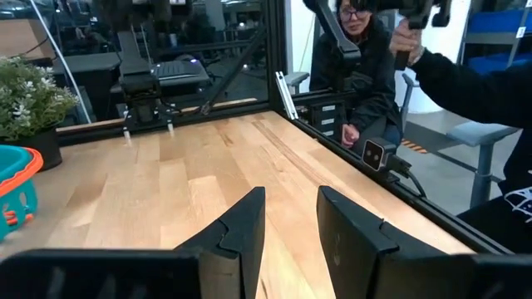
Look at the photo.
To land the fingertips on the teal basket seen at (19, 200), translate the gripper 354 millimetres to the left, 132 millimetres down and 225 millimetres forward.
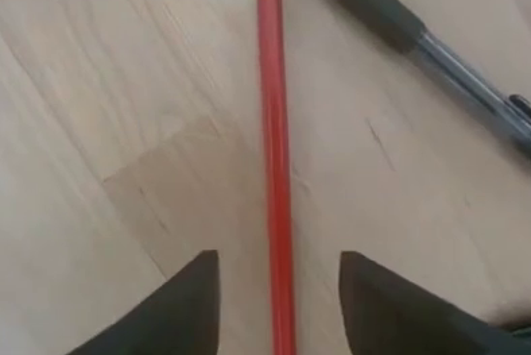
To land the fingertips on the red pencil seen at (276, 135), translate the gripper 2 millimetres to the left, 26 millimetres up and 38 millimetres forward.
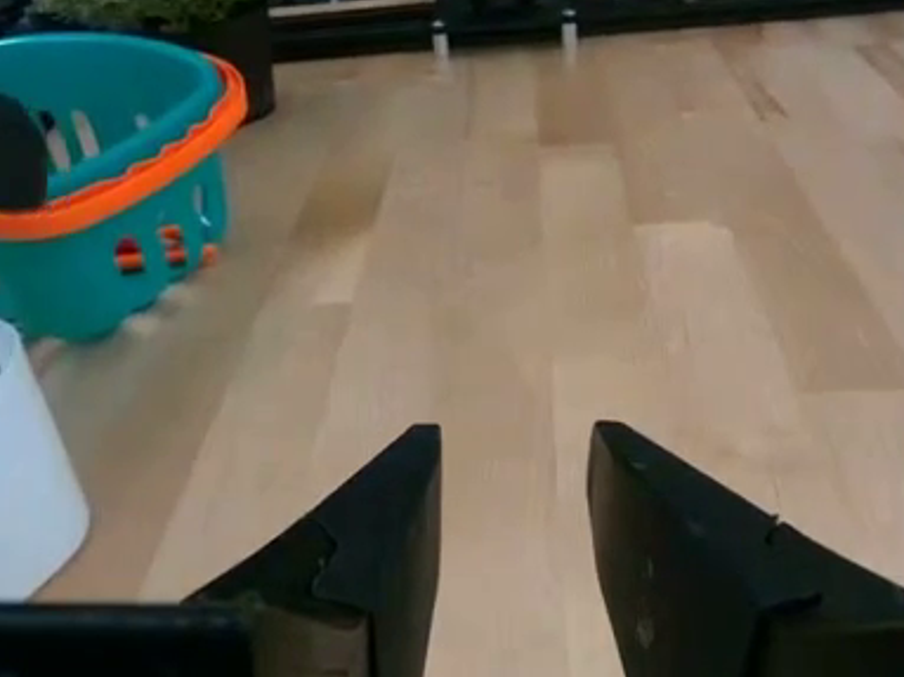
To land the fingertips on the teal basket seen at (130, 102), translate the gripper 199 millimetres to the left, 27 millimetres up and 368 millimetres forward.
